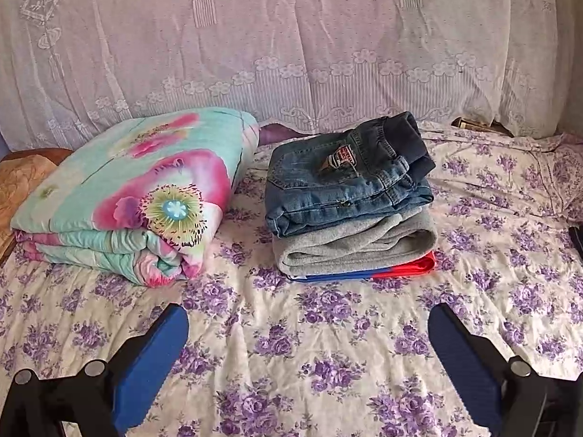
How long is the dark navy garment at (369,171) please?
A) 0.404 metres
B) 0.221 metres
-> B
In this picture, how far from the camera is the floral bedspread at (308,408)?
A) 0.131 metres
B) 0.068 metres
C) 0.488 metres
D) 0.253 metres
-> D
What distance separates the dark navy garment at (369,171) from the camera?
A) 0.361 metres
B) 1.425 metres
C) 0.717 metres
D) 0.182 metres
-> A
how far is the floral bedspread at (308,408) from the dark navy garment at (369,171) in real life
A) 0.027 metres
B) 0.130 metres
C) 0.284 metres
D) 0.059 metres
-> C
